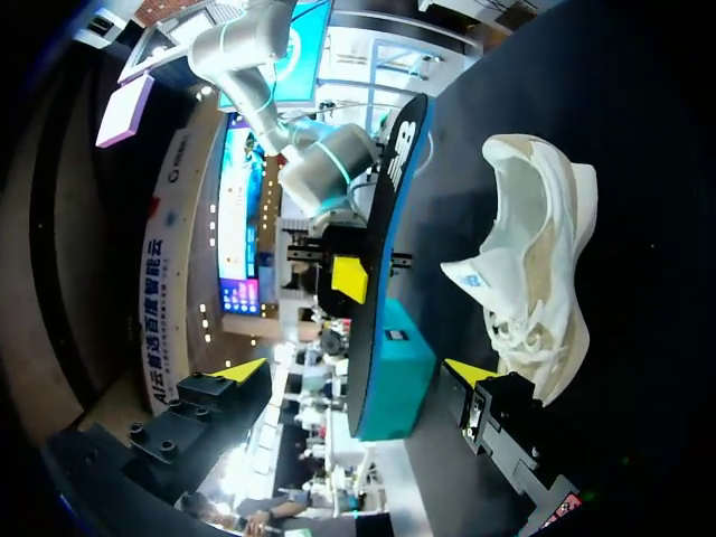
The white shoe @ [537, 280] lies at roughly 135mm from the camera.
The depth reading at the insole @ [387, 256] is 132mm.
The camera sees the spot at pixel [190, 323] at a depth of 5223mm.
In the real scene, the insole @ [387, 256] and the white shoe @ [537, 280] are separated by 115mm, point to point.
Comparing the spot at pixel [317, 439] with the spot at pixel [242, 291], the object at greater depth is the spot at pixel [242, 291].
